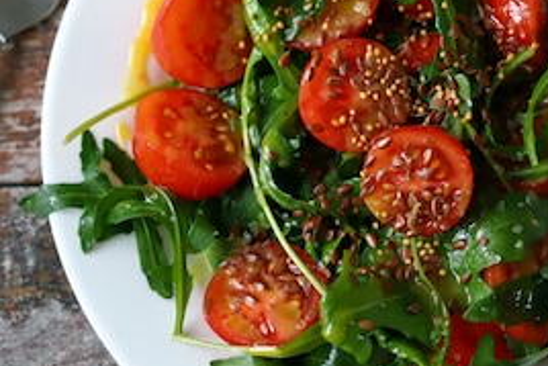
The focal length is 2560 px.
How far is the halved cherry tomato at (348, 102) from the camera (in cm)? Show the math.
Edges: (354, 35), (354, 155)
Physical size ≈ 4.1 cm
Apparent size = 155 - 35 = 120 px
Distance = focal length × physical size / apparent size = 2560 × 4.1 / 120 = 87.5 cm
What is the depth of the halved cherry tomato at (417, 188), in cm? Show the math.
Edges: (359, 181), (474, 181)
Physical size ≈ 3.9 cm
Apparent size = 474 - 359 = 115 px
Distance = focal length × physical size / apparent size = 2560 × 3.9 / 115 = 86.8 cm
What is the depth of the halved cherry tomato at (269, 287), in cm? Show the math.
Edges: (203, 296), (320, 297)
Physical size ≈ 4.0 cm
Apparent size = √((320 - 203)² + (297 - 296)²) = 117 px
Distance = focal length × physical size / apparent size = 2560 × 4.0 / 117 = 87.5 cm
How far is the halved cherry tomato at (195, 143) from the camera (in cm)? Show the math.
Edges: (132, 143), (242, 143)
Physical size ≈ 3.8 cm
Apparent size = 242 - 132 = 110 px
Distance = focal length × physical size / apparent size = 2560 × 3.8 / 110 = 88.4 cm
